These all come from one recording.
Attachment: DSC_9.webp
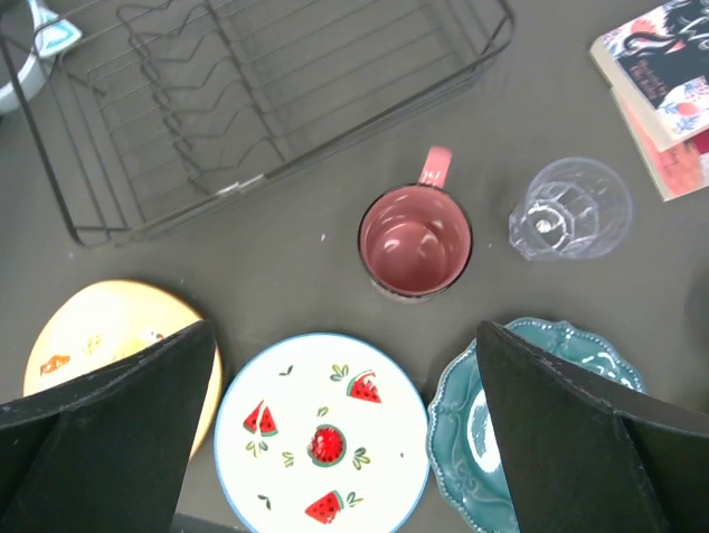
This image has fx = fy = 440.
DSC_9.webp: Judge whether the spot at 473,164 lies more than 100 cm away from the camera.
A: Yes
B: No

B: No

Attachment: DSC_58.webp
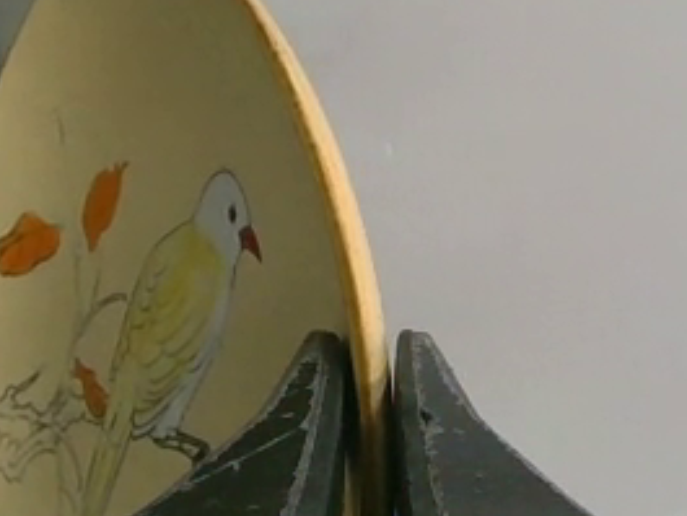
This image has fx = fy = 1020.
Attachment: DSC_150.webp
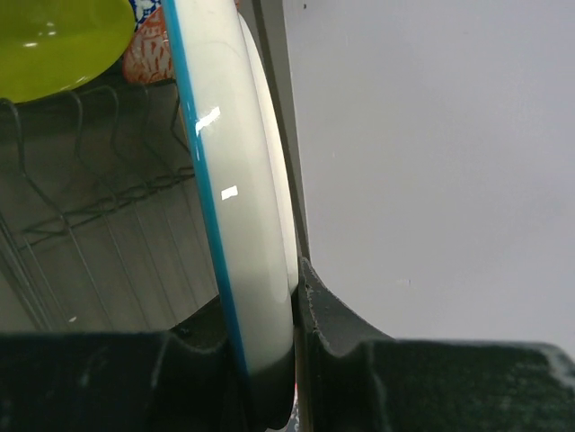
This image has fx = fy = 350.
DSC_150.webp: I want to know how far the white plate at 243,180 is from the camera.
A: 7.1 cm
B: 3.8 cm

A: 7.1 cm

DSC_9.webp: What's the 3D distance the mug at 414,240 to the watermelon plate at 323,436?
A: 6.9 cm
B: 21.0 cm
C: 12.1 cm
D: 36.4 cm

B: 21.0 cm

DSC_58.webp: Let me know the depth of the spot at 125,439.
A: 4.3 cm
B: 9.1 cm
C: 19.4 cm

C: 19.4 cm

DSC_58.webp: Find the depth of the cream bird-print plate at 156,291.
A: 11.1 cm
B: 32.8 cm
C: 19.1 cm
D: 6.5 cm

C: 19.1 cm

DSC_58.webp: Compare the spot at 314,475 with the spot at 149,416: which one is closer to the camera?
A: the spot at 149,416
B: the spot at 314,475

B: the spot at 314,475

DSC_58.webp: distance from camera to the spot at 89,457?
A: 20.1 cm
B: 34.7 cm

A: 20.1 cm

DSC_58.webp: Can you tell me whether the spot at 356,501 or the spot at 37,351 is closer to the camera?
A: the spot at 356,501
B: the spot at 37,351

A: the spot at 356,501

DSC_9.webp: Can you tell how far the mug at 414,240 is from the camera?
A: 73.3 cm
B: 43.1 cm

B: 43.1 cm

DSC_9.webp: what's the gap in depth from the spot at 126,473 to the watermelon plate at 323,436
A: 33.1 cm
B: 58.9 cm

A: 33.1 cm

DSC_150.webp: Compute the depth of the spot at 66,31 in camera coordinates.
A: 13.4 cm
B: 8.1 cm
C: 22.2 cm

C: 22.2 cm

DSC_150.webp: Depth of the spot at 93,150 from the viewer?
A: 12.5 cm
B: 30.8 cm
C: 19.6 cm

B: 30.8 cm

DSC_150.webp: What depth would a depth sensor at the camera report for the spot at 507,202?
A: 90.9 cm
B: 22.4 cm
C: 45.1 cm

C: 45.1 cm

